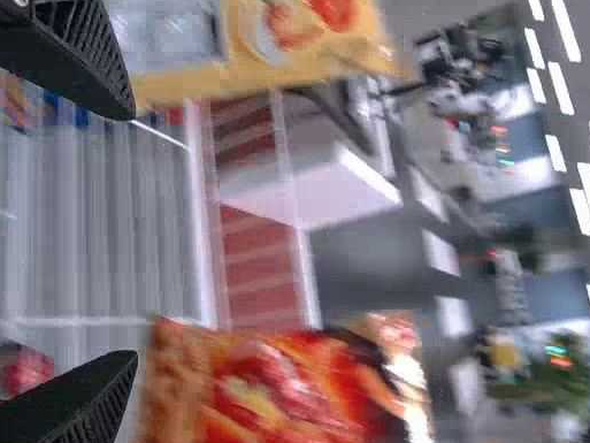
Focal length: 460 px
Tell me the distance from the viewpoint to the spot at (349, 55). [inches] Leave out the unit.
13.2
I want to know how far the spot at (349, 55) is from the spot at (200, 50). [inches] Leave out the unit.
4.3
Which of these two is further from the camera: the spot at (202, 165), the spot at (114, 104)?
spot at (202, 165)
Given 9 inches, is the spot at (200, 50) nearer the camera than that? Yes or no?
no
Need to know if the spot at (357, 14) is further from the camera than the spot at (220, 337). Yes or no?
yes
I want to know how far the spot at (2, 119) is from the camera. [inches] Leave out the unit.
16.5
